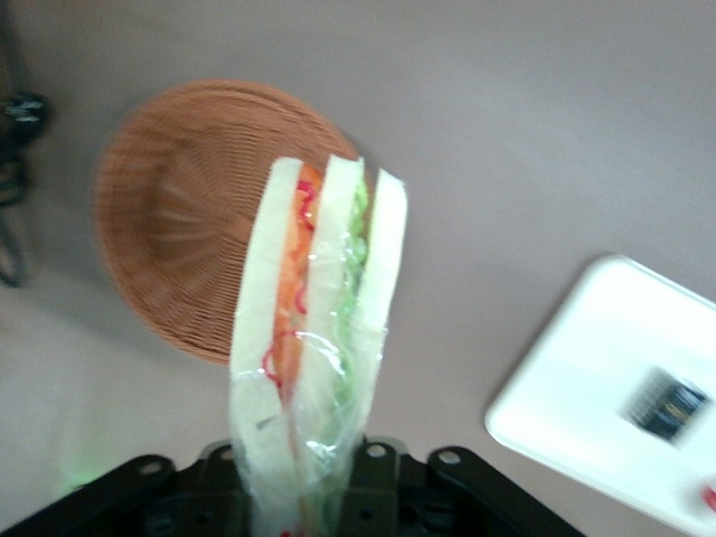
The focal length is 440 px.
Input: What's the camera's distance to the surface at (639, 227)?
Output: 45.5 cm
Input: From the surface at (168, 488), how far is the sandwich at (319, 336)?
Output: 5.4 cm
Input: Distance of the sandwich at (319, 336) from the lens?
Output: 12.8 cm
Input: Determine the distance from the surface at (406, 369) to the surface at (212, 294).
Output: 24.7 cm
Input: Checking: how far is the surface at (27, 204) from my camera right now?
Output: 49.4 cm
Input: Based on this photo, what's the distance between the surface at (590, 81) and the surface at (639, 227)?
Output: 16.0 cm
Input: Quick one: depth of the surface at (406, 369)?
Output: 52.6 cm
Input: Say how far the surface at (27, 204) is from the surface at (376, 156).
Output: 40.3 cm
